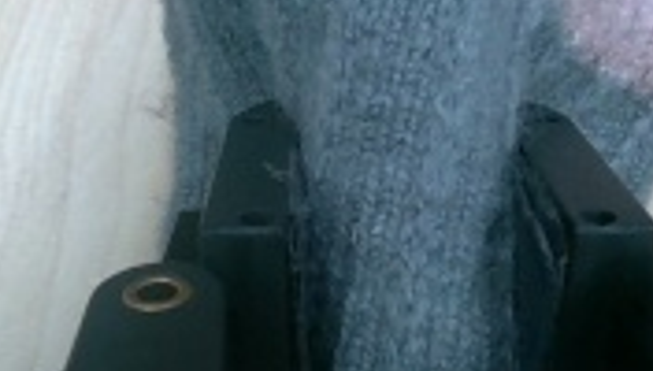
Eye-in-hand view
Question: Measure how far point (x=332, y=317) and point (x=57, y=68) are from each other.
A. 5 inches B. 8 inches
Answer: B.

Question: I'm wondering how far point (x=68, y=68) is from point (x=584, y=183).
A. 4 inches B. 2 inches C. 8 inches
Answer: C.

Question: what depth is point (x=562, y=243) at
A. 6 inches B. 3 inches
Answer: B.

Question: Is the gap between the camera and point (x=584, y=183) smaller than 5 inches?
A. No B. Yes
Answer: B.

Question: Is point (x=513, y=20) nearer to the point the photo was taken from than point (x=57, y=68)?
A. No B. Yes
Answer: B.

Question: How far is point (x=562, y=243) to point (x=87, y=68)?
A. 8 inches B. 13 inches
Answer: A.

Question: For this image, is the camera closer to point (x=68, y=68) or not, when compared with point (x=332, y=317)?
A. Yes B. No
Answer: B.

Question: Please tell me the depth of point (x=87, y=68) as seen from the camera.
A. 10 inches B. 6 inches
Answer: A.

